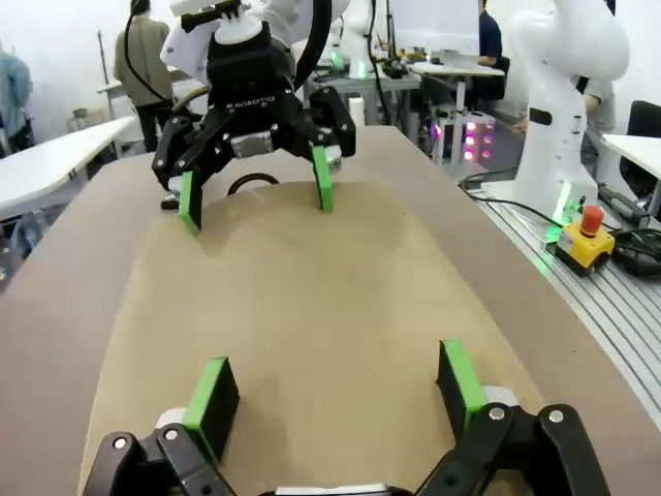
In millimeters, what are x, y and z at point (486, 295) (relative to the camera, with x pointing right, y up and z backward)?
(137, -36, -307)

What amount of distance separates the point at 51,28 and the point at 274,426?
4.479 m

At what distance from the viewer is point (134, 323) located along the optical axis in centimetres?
17.4

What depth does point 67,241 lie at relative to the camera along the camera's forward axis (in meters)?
0.413

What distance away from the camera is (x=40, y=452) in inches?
7.09

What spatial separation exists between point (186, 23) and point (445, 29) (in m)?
2.223

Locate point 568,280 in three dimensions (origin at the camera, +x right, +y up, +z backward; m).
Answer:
(0.374, -0.042, -0.507)

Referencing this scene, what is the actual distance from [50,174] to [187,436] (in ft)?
2.815

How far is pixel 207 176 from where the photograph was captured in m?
0.278

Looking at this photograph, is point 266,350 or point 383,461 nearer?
point 383,461

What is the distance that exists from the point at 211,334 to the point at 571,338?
10.55 inches

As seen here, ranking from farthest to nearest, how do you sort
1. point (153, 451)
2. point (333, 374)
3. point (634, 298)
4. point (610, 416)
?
point (634, 298) > point (610, 416) > point (333, 374) > point (153, 451)

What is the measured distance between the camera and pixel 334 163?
0.269m

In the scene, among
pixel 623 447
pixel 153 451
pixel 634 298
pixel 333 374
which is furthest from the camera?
pixel 634 298

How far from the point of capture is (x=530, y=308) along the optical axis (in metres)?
0.288

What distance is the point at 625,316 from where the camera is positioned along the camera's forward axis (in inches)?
16.91

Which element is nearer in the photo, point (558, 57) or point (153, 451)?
point (153, 451)

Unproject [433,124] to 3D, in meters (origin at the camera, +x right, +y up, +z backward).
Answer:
(0.684, 0.862, -2.340)

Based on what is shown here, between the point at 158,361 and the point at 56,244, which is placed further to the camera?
the point at 56,244

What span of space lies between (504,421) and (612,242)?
1.901 feet

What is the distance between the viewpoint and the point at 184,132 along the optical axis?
28.7cm

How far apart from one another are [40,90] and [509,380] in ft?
15.171

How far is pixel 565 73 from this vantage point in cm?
49.0
